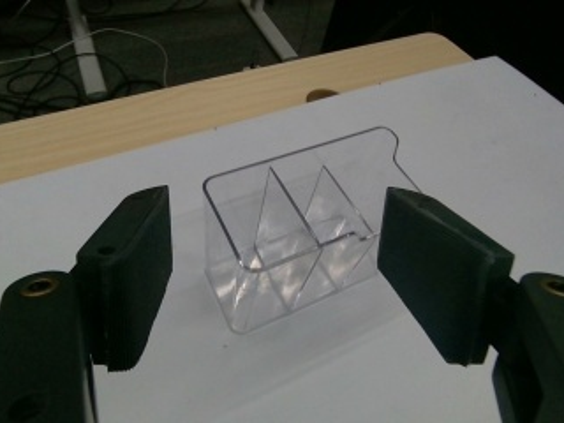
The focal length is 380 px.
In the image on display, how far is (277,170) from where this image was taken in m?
0.236

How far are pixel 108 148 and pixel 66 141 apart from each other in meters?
0.042

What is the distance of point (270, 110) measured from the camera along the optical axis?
0.419m

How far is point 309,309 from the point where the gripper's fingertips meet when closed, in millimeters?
178

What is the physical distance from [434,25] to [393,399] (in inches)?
43.79

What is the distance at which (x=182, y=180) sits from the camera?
32.6cm

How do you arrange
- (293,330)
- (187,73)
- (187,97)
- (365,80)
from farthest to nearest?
(187,73) → (365,80) → (187,97) → (293,330)

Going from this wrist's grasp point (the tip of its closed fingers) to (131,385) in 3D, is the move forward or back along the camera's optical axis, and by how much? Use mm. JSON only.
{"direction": "forward", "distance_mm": 118}

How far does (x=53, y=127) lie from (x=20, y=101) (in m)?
1.086

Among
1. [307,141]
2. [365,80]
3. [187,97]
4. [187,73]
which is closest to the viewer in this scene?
[307,141]

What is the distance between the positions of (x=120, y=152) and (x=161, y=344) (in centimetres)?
19.6

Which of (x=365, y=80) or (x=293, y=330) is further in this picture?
(x=365, y=80)

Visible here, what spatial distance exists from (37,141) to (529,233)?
46.0cm

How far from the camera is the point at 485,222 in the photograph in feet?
1.149

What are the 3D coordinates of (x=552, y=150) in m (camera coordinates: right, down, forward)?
(0.283, -0.064, 0.423)

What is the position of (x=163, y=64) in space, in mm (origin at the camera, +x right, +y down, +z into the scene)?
(-452, -558, 1409)

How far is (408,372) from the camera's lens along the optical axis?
0.864 feet

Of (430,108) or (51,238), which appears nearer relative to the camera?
(51,238)

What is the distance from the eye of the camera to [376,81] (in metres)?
0.478

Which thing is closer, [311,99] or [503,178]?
[503,178]

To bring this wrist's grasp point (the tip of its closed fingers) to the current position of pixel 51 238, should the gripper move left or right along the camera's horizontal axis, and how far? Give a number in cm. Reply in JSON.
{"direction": "left", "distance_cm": 17.7}

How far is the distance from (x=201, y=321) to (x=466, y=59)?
0.498m

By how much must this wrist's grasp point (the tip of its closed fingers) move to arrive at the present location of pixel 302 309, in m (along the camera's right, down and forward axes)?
(0.013, 0.064, 0.164)

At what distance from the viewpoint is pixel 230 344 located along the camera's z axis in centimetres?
25.5

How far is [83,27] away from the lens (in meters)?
1.380

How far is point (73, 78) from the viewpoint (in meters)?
1.285

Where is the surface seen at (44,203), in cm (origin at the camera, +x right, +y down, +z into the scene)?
(-19.2, -0.6, 29.2)
